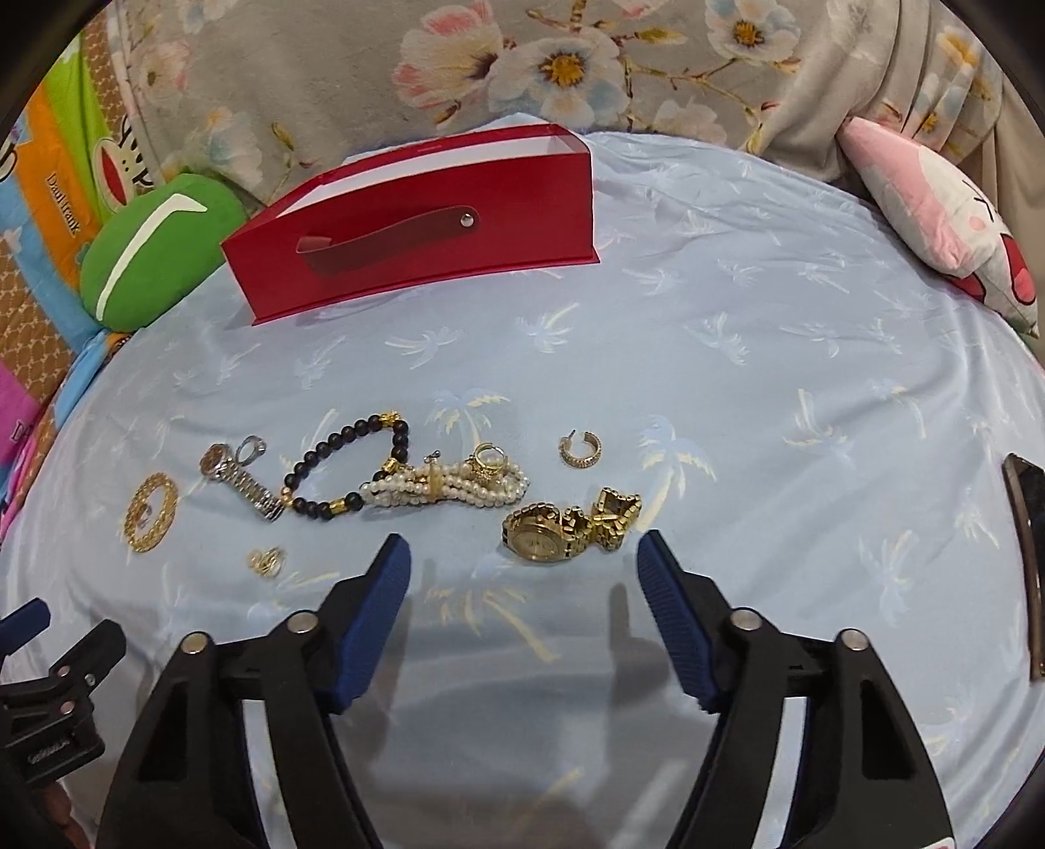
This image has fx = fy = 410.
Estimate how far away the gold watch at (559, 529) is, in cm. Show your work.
Physical size ≈ 5.1 cm
Endpoints: (503, 541), (637, 513)
Apparent size = √((637 − 503)² + (541 − 513)²) = 137 px
Depth = focal length × physical size / apparent size = 410 × 5.1 / 137 = 15.3 cm
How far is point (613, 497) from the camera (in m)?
0.15
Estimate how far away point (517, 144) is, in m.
0.41
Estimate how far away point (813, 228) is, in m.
0.35
